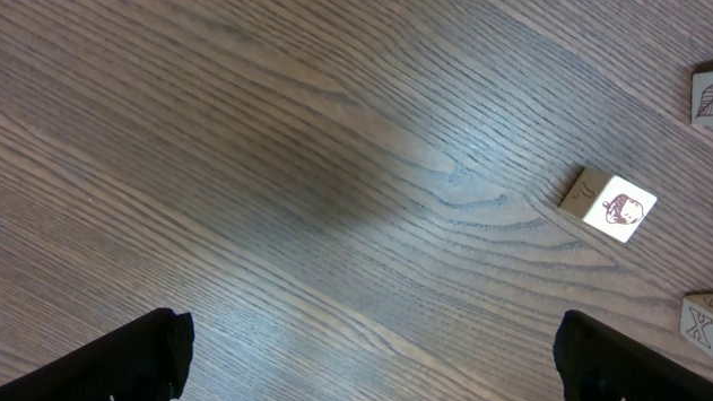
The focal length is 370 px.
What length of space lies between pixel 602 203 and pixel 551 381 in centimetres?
14.6

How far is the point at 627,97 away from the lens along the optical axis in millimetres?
220

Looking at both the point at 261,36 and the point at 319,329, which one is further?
the point at 319,329

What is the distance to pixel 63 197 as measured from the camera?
0.24m

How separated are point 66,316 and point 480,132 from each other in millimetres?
315

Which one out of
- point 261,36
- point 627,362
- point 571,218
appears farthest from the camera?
point 571,218

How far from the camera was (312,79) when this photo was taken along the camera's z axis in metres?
0.22

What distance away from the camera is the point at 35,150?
0.771 ft

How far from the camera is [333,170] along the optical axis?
0.767ft

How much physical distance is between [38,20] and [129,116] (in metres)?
0.07

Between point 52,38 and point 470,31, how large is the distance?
249 millimetres

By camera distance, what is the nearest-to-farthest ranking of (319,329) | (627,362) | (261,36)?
1. (627,362)
2. (261,36)
3. (319,329)

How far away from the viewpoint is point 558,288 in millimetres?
250

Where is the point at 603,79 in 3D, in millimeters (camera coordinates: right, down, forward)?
(149, -73, 218)

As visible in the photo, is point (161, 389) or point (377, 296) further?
point (377, 296)

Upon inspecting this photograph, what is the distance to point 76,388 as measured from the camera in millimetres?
62

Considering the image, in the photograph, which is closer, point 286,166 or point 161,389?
point 161,389

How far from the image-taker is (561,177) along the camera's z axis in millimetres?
232

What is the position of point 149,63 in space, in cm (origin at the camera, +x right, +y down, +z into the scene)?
(-12.5, -8.3, 22.1)

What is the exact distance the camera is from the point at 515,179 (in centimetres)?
23.3

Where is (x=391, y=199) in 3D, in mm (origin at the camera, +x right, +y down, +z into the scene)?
(22, -1, 238)

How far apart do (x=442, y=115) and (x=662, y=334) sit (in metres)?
0.23

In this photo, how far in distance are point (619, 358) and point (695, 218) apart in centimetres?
24.0
